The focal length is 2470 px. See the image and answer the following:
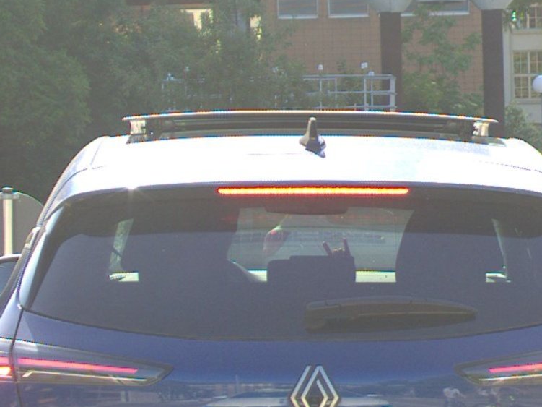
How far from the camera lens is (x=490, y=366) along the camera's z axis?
4991mm

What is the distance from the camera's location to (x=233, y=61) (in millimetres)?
41123

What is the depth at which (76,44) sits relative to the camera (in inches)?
2425

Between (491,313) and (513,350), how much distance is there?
0.14 metres

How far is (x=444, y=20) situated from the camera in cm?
6708

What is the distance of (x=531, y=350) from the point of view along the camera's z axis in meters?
4.95

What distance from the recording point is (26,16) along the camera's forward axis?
173ft

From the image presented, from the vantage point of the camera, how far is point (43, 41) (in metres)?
54.7

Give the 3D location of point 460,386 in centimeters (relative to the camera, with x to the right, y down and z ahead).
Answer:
(37, 36, 488)

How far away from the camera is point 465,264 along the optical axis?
4925 mm

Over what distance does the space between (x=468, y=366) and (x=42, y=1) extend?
160 feet

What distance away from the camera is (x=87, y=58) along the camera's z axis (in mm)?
55168

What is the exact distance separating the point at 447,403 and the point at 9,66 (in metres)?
51.7

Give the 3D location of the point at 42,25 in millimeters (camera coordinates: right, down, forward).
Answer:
(-4874, -3772, 53094)

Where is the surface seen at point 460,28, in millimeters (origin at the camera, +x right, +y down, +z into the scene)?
(5227, -4790, 68097)
